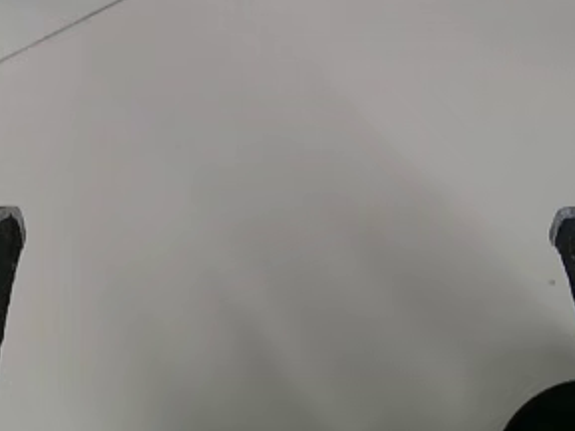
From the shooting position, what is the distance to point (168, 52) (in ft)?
0.846

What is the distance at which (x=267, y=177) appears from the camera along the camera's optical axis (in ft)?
0.766

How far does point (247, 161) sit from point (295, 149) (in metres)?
0.015

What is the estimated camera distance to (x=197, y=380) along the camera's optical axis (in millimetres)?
199

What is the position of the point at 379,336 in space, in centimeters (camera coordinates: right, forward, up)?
(2.3, 20.9, -3.1)

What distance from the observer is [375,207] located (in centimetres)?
23.1

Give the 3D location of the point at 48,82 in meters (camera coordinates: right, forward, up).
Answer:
(-0.078, 0.250, 0.044)

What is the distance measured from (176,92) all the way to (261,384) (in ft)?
0.328

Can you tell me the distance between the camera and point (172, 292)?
21.1 cm

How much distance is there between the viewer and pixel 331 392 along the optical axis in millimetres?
201

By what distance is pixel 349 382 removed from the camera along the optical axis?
203mm

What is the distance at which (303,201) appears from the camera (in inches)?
9.05

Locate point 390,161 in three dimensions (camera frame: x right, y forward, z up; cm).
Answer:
(3.1, 24.0, 1.6)

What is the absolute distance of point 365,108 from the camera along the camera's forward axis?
250 millimetres
